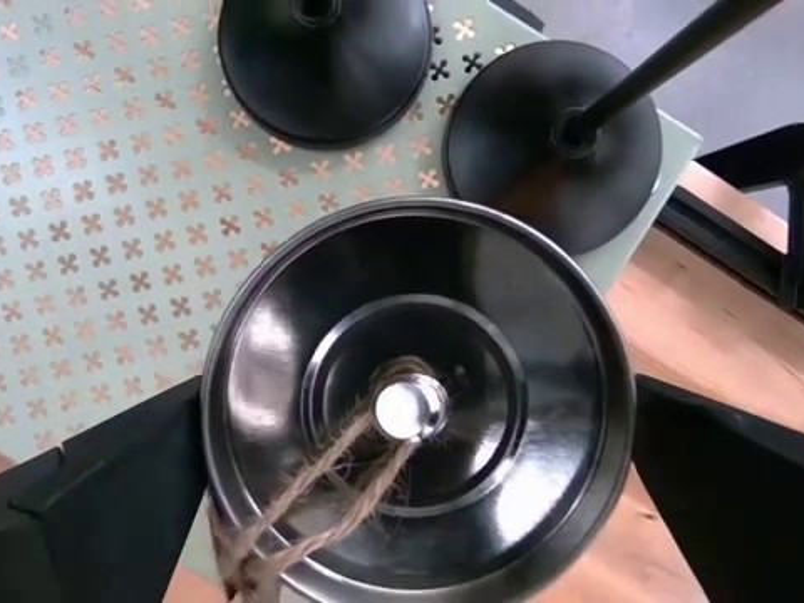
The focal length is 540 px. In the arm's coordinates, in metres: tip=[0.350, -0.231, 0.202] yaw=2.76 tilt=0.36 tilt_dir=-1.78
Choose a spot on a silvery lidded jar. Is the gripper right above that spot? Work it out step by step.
Silvery lidded jar: pixel (411, 411)
Where the gripper would land: (431, 394)
Offset right in the image ≈ -0.004 m
Offset up in the image ≈ 0.002 m
Image right, in the arm's axes = (cos(yaw), sin(yaw)) = (cos(2.76), sin(2.76)) = (-0.928, 0.372)
Image up, in the arm's axes = (-sin(yaw), cos(yaw)) = (-0.372, -0.928)
Move = offset right · image right + offset up · image up = -0.004 · (-0.928, 0.372) + 0.002 · (-0.372, -0.928) = (0.003, -0.003) m
Goal = tip + move = (0.350, -0.231) + (0.003, -0.003) = (0.353, -0.234) m
Distance to move = √(0.003² + (-0.003)²) = 0.004 m
Lined up (within 0.02 m)? 0.004 < 0.02, so yes
